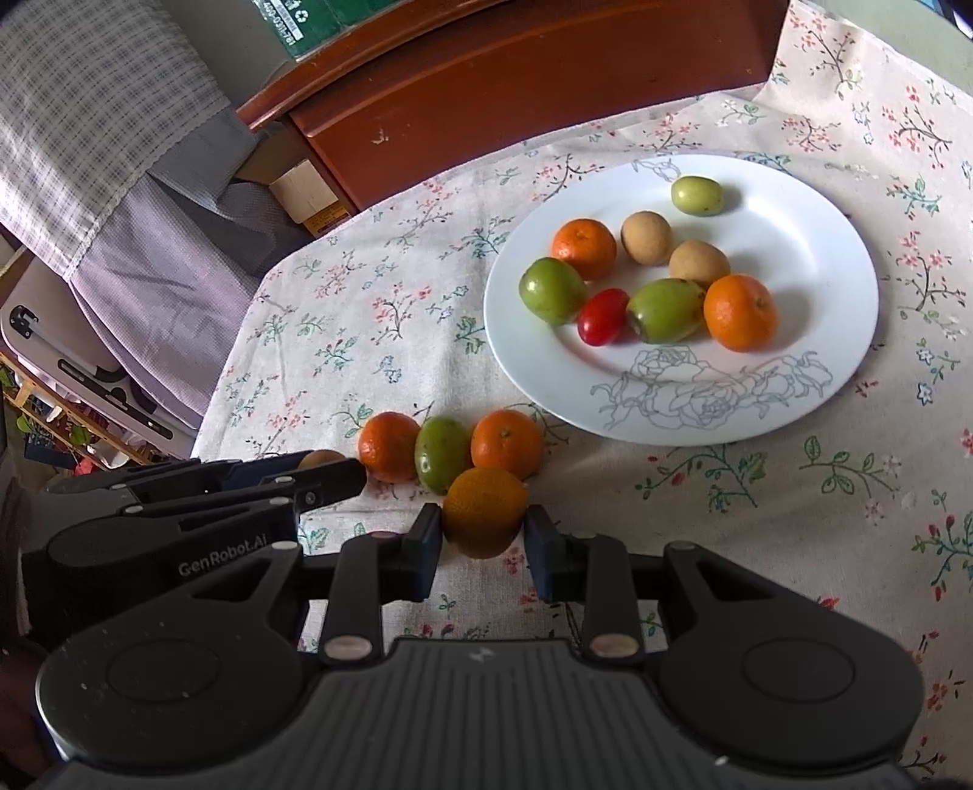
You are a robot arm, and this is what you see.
Which of these two is further from the camera: the white plate, the green fruit located at [552, 289]?
A: the green fruit
B: the white plate
A
Which of these two is further from the camera: the floral cloth, the orange located at [737, 308]?
A: the floral cloth
B: the orange
B
the green fruit located at [552, 289] how wide
A: 3.1 cm
B: 1.7 cm
A
Measure the straight-line distance from the white plate located at [691, 393] to the orange located at [737, 308].
A: 6.4 cm
B: 2.4 cm
C: 10.5 cm
D: 3.9 cm
D
